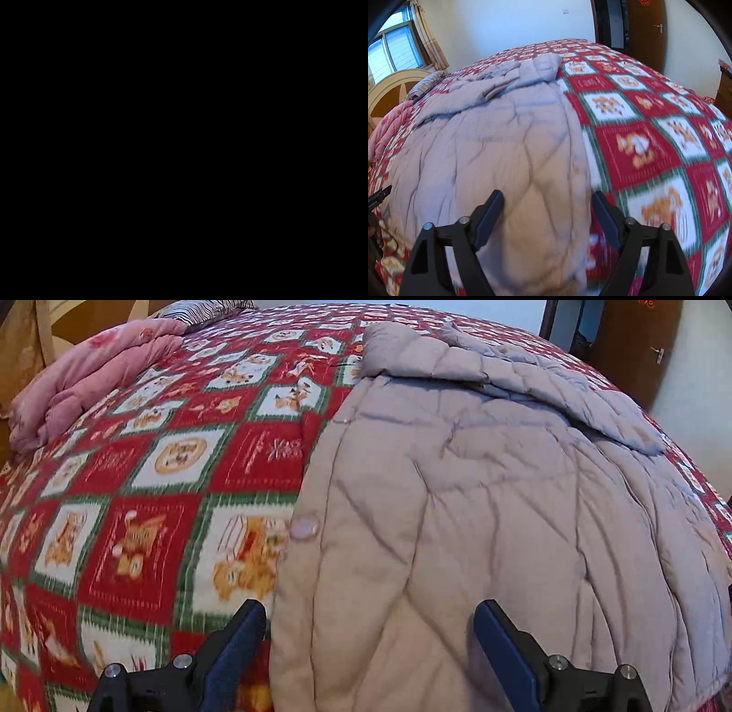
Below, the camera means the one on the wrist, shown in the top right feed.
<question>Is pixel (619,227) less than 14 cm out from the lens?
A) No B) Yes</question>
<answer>B) Yes</answer>
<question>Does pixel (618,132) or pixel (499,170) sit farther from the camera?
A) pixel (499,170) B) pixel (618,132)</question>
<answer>B) pixel (618,132)</answer>
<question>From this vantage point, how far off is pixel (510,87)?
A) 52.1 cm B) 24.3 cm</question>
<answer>B) 24.3 cm</answer>
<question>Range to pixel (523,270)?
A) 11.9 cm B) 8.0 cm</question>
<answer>B) 8.0 cm</answer>
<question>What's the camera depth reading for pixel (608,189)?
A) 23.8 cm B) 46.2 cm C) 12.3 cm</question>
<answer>C) 12.3 cm</answer>
